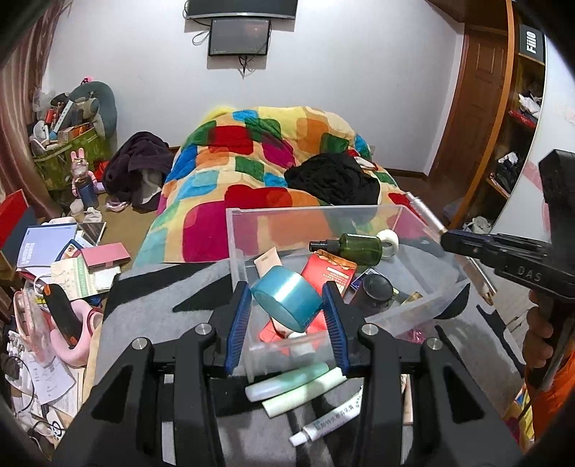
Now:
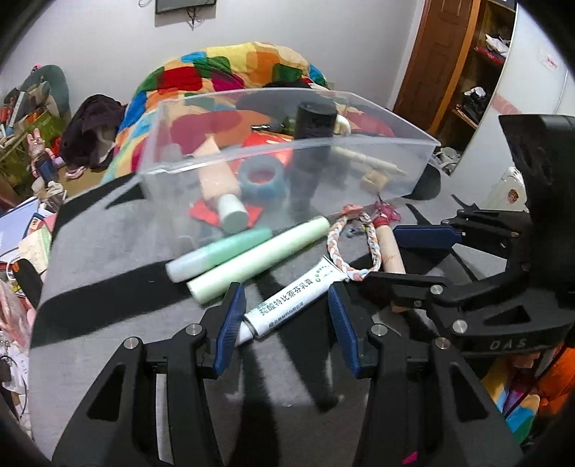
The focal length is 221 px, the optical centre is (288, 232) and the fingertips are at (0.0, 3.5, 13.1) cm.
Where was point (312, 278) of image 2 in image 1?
[353, 404]
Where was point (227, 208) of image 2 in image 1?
[302, 351]
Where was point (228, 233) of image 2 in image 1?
[295, 366]
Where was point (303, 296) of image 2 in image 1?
[345, 417]
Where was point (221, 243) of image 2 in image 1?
[290, 374]
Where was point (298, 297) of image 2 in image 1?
[342, 418]
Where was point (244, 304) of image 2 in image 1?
[303, 420]
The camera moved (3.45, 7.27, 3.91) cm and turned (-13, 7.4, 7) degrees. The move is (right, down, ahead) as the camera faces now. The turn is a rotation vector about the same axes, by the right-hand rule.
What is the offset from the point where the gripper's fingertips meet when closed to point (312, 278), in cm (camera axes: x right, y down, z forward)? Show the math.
Same point in image 1: (353, 404)
Lens distortion: too large to triangulate
Estimated depth: about 13.0 cm
Right of the camera = (x - centre x) * depth / focal length = (312 - 288) * 13.0 / 221 = 1.4 cm
Down from the camera = (y - centre y) * depth / focal length = (278 - 232) * 13.0 / 221 = 2.7 cm
Offset = (right, down, depth) - fingertips = (1.4, 2.7, 13.0) - (0.0, 3.5, 13.1) = (1.4, -0.8, -0.1) cm
Is that point where the fingertips would close? yes
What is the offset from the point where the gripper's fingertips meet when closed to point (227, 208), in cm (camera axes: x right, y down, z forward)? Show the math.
Same point in image 1: (302, 351)
Lens distortion: too large to triangulate
Estimated depth: about 12.7 cm
Right of the camera = (x - centre x) * depth / focal length = (227 - 288) * 12.7 / 221 = -3.5 cm
Down from the camera = (y - centre y) * depth / focal length = (208 - 232) * 12.7 / 221 = -1.4 cm
Offset = (right, down, depth) - fingertips = (-3.5, -1.4, 12.7) - (0.0, 3.5, 13.1) = (-3.5, -4.9, -0.4) cm
Is that point where the fingertips would close? no
